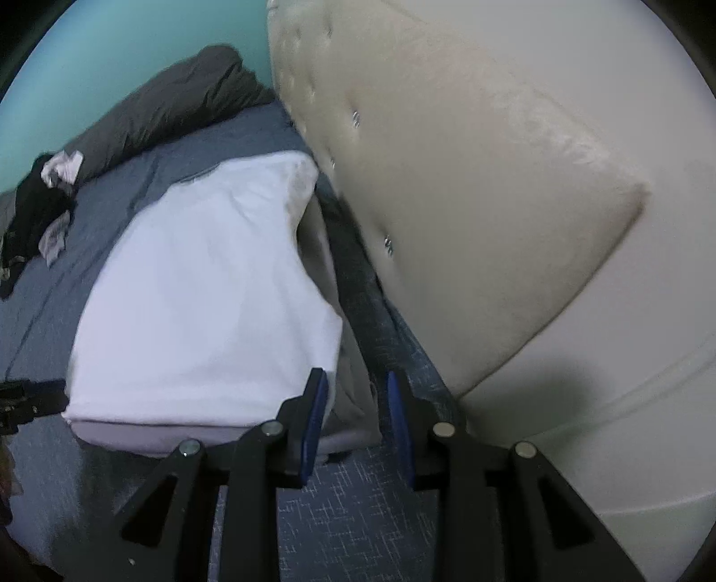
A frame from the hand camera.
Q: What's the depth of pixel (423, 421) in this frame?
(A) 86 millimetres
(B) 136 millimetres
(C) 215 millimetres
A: (A)
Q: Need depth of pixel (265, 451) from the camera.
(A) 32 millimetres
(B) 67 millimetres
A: (B)
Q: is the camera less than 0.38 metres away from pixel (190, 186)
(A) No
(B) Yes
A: (B)
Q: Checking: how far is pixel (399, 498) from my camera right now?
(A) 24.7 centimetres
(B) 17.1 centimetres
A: (B)
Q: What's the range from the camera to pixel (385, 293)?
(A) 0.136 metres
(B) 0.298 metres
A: (B)
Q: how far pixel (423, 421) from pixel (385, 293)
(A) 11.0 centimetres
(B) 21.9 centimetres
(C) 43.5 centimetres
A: (B)
